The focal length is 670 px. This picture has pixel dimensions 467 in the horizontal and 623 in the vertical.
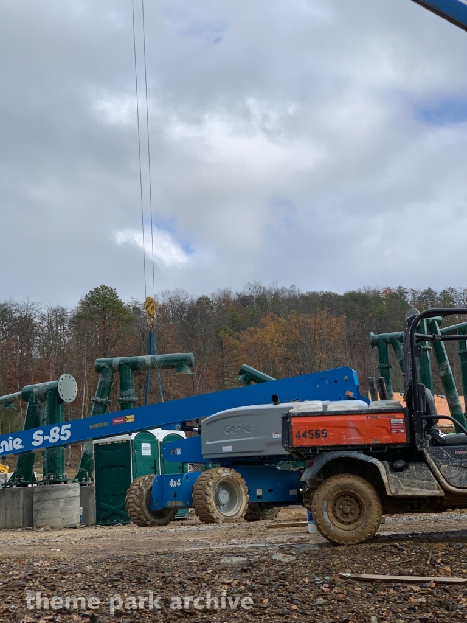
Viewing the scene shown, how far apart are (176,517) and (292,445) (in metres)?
9.32

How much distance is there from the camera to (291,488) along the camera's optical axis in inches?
464

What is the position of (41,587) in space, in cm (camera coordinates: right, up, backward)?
(-172, -247, -596)

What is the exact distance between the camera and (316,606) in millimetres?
5234

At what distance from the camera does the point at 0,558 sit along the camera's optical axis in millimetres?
8094

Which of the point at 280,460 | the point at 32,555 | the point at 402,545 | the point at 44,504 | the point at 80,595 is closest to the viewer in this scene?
the point at 80,595

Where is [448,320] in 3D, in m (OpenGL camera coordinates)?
(16.10, -0.71, -49.81)

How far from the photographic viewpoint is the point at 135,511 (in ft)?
42.7

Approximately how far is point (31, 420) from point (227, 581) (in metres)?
13.3

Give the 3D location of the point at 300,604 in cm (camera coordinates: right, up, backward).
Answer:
(54, -233, -530)

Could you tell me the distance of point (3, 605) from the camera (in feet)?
18.1

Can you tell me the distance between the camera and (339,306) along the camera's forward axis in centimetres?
7131

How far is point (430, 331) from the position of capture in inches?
737

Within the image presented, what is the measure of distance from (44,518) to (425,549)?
1171cm

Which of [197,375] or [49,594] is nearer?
[49,594]

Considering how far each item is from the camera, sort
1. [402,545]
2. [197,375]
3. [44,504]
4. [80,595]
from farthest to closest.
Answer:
[197,375] → [44,504] → [402,545] → [80,595]

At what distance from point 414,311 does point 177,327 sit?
171 feet

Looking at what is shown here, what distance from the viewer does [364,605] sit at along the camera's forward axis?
5.20 meters

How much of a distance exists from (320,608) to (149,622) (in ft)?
4.33

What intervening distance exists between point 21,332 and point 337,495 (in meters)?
49.4

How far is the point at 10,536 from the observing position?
13570 mm

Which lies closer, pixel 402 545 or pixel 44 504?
pixel 402 545

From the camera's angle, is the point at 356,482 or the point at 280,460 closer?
the point at 356,482
